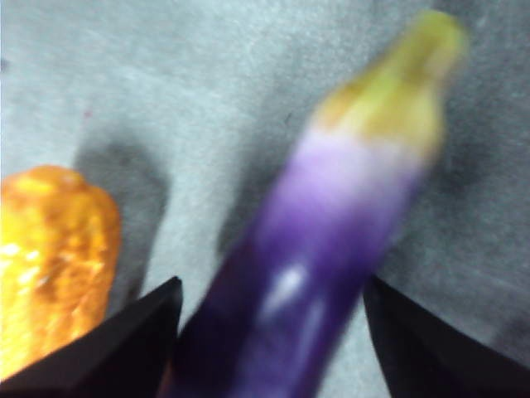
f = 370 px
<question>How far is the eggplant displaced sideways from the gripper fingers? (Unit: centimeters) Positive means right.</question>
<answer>-0.4</answer>
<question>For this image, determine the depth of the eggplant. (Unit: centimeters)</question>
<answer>8.7</answer>
